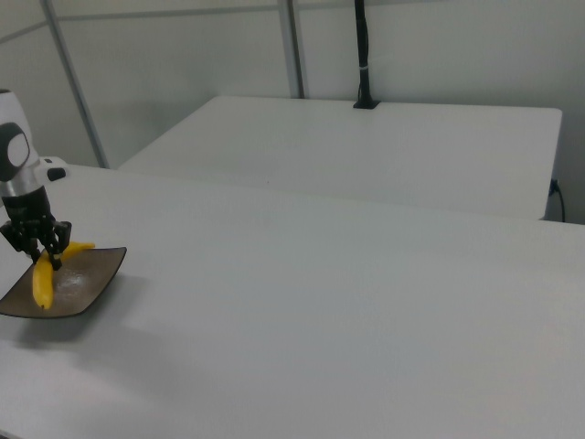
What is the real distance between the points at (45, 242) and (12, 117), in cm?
25.3
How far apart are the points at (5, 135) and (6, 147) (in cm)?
2.0
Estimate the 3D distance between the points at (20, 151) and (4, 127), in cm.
4.4
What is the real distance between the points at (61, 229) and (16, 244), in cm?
11.1
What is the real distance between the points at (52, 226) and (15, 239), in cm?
8.9
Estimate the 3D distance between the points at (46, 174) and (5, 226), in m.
0.153
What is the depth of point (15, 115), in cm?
94.0
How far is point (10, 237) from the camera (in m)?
1.073
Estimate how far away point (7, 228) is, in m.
1.070
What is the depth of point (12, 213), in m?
1.013
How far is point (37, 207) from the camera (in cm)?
101.9
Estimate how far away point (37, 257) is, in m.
1.106
